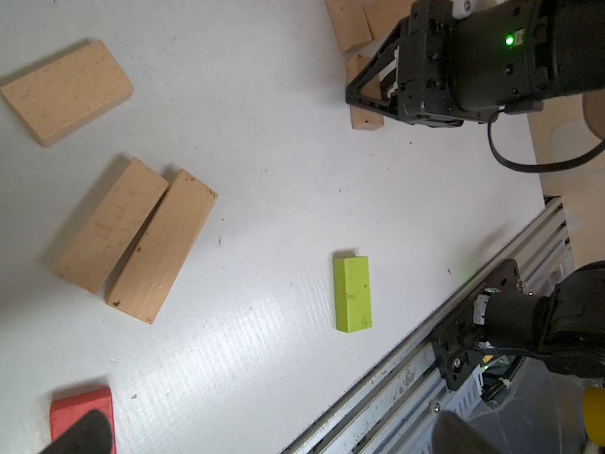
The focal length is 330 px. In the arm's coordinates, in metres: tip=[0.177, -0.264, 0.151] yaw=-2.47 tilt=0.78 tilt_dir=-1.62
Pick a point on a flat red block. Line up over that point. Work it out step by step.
Flat red block: at (73, 406)
Going straight down, the gripper lands at: (157, 346)
Offset right in the image ≈ -0.045 m
Offset up in the image ≈ -0.023 m
Image right, in the arm's axes = (cos(yaw), sin(yaw)) = (cos(-2.47), sin(-2.47)) = (-0.783, -0.622)
Image up, in the arm's axes = (-sin(yaw), cos(yaw)) = (0.622, -0.783)
Move = offset right * image right + offset up * image up = -0.045 * (-0.783, -0.622) + (-0.023) * (0.622, -0.783) = (0.021, 0.046) m
Goal = tip + move = (0.177, -0.264) + (0.021, 0.046) = (0.198, -0.218) m
Length of the move = sqrt(0.021^2 + 0.046^2) = 0.051 m
Lined up to begin with (within 0.02 m)? 0.051 >= 0.02, so no
